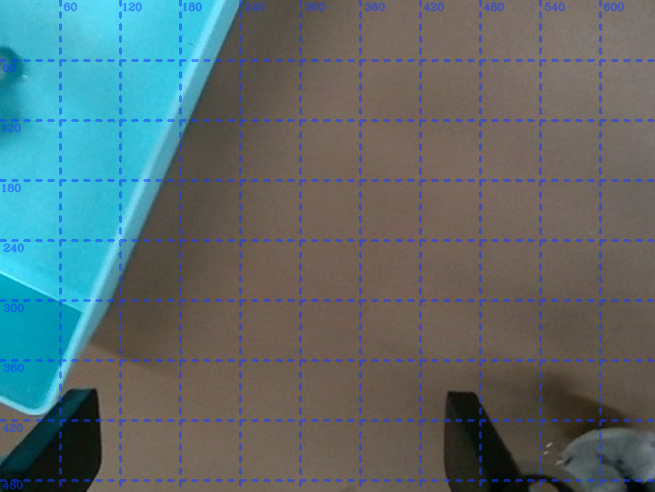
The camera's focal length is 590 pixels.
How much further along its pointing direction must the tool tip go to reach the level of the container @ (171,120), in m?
0.140 m.
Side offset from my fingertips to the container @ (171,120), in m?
Left 0.059 m.
